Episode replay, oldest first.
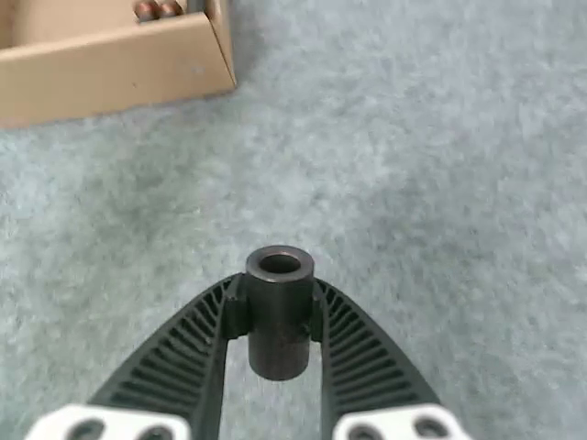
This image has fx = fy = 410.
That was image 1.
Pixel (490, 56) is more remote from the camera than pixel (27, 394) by 6 centimetres.
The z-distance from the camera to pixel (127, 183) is 30 centimetres.
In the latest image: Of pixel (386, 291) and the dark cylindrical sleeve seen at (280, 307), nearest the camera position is the dark cylindrical sleeve seen at (280, 307).
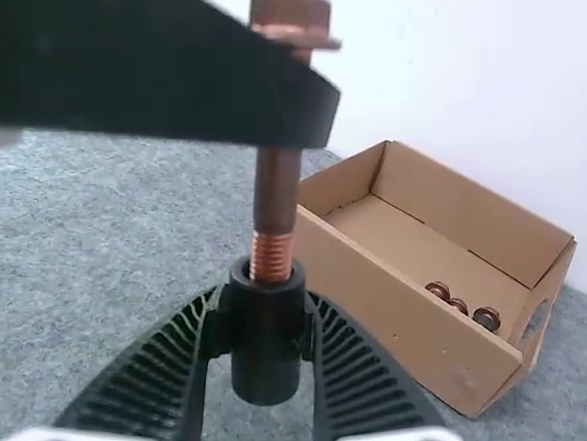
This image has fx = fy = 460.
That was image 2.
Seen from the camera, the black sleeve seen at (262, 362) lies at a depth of 12 centimetres.
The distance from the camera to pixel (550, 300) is 33 centimetres.
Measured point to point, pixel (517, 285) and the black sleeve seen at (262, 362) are 38 centimetres apart.
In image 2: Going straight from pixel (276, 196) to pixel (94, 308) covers 24 centimetres.
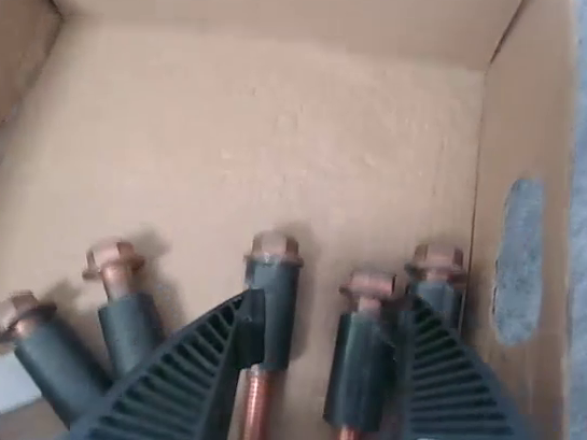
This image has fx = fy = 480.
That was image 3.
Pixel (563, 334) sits 10 centimetres from the camera.
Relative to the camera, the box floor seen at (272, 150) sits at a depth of 19 centimetres.
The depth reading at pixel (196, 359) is 10 centimetres.
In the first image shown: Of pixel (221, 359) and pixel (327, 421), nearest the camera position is pixel (327, 421).
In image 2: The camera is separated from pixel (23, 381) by 26 centimetres.
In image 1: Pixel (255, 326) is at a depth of 13 centimetres.
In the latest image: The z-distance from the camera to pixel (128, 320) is 16 centimetres.
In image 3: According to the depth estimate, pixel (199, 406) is 9 centimetres from the camera.
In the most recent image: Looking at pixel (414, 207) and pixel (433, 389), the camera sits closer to pixel (433, 389).
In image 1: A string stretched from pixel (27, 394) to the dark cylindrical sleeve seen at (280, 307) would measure 22 centimetres.
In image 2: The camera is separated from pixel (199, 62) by 7 centimetres.
